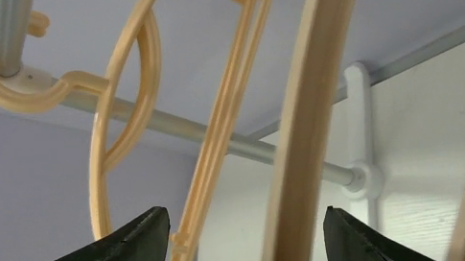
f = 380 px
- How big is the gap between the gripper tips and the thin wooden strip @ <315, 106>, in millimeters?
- 52 millimeters away.
